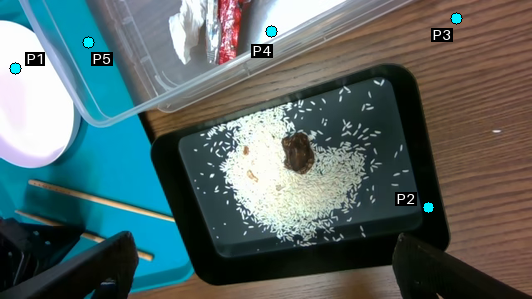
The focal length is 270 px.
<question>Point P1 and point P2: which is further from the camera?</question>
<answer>Point P1.</answer>
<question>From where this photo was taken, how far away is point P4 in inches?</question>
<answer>10.8 inches.</answer>
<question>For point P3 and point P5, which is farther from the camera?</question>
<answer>Point P5.</answer>
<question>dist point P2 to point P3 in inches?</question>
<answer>7.1 inches.</answer>
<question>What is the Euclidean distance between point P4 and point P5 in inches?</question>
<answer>9.1 inches.</answer>
